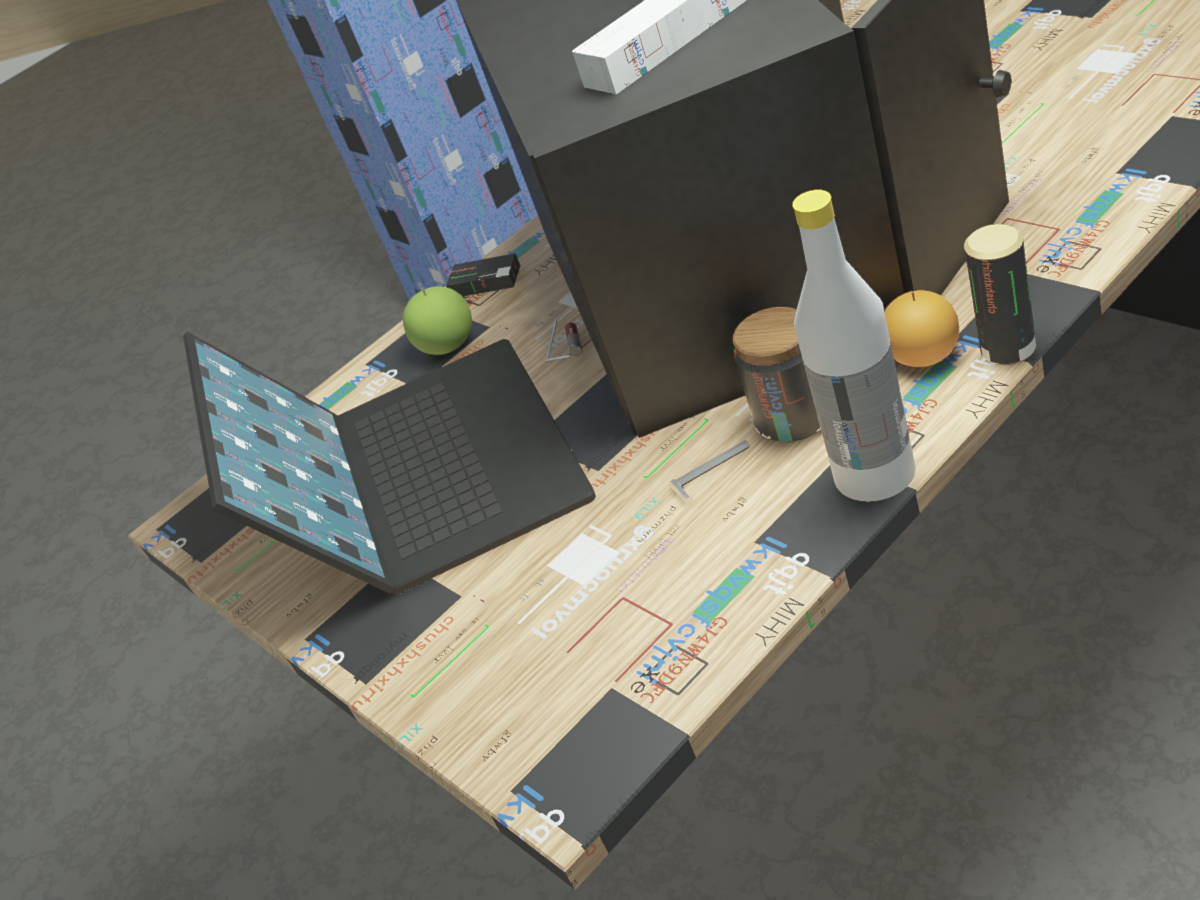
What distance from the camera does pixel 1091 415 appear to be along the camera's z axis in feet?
7.118

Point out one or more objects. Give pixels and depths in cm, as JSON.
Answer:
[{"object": "box", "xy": [484, 275], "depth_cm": 171.1}, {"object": "battery", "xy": [573, 339], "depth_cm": 155.8}]

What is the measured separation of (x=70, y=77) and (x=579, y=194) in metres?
4.418

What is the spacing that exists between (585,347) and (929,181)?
42.9 cm

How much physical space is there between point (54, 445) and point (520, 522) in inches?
81.57

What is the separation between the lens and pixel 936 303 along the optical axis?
1324 mm

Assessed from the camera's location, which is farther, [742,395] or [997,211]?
[997,211]

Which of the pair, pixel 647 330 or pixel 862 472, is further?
pixel 647 330

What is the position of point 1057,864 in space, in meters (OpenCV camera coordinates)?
(0.548, 0.497, 1.629)

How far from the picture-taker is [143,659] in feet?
7.933

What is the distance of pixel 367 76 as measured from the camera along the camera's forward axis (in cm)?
251.3

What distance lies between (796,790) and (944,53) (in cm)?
97.4

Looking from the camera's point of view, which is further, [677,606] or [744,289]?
[744,289]

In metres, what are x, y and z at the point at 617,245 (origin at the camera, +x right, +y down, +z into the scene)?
(0.016, -0.192, 1.274)

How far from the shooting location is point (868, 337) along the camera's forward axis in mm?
1131

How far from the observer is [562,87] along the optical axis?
1.298 meters

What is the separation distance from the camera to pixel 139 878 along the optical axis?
2041 millimetres

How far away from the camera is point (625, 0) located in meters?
1.411
